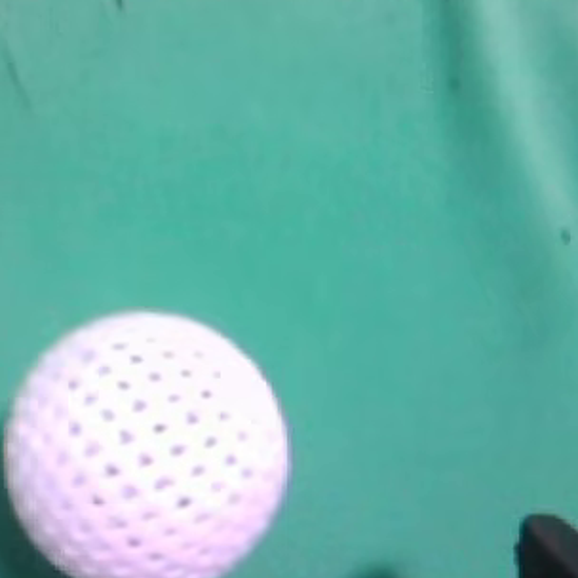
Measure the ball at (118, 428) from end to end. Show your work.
Real size ~ 4.2 cm
Opposite edges: (44, 354), (245, 554)
Size in pixels = sqrt((245 - 44)**2 + (554 - 354)**2) = 284 px
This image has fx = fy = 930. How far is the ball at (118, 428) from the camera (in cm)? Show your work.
Depth = focal length * real size / size in pixels = 930 * 4.2 / 284 = 13.8 cm
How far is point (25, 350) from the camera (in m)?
0.15
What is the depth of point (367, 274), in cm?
15.2
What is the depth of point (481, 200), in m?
0.15
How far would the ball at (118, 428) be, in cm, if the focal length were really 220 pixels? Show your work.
Depth = focal length * real size / size in pixels = 220 * 4.2 / 284 = 3.3 cm
